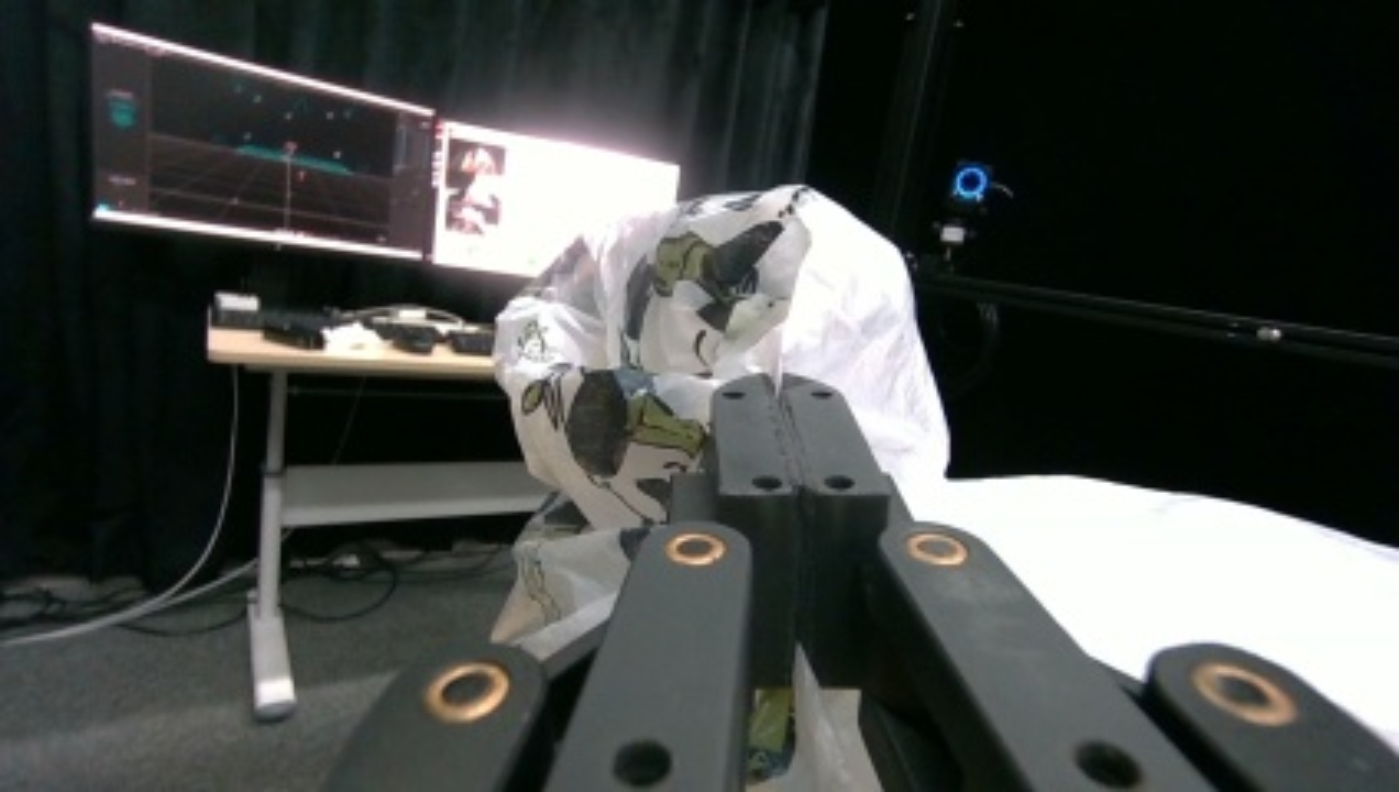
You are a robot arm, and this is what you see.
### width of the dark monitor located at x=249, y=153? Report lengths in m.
Roughly 0.332 metres.

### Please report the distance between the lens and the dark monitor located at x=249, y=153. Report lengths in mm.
The camera is 1414 millimetres from the dark monitor located at x=249, y=153.

